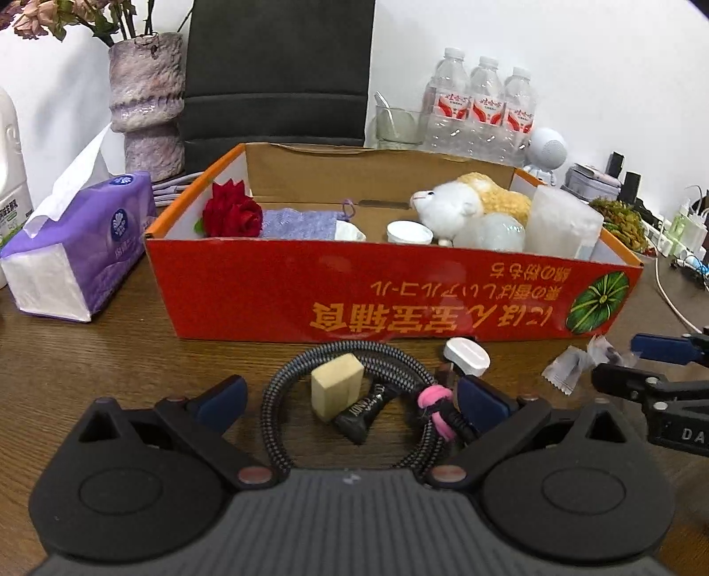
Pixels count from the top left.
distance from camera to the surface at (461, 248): 6.1 in
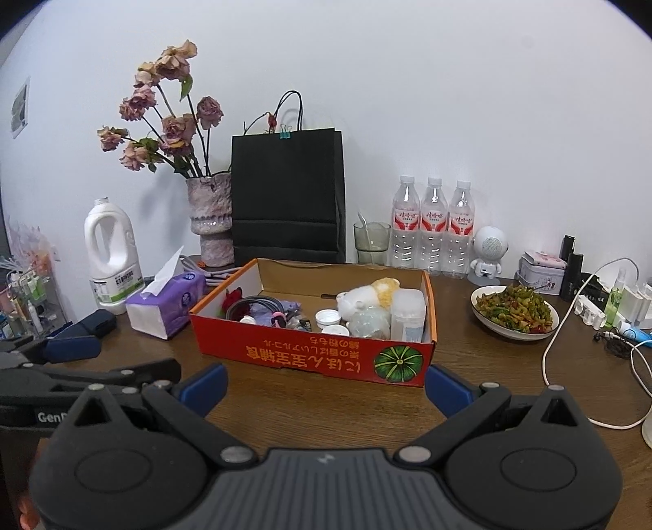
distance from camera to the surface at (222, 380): 4.8 in
